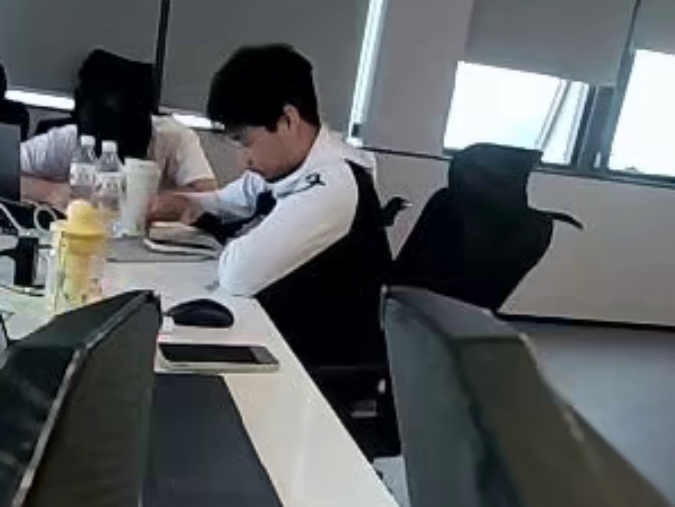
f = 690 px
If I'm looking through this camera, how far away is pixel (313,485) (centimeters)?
About 62.6 centimeters

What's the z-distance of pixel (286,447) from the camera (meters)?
About 0.688 meters

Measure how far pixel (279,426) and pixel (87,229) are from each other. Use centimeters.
About 35.6 centimeters

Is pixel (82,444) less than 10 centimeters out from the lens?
Yes

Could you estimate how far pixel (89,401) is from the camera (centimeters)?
About 6.8 centimeters

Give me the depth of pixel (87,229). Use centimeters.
About 84.9 centimeters

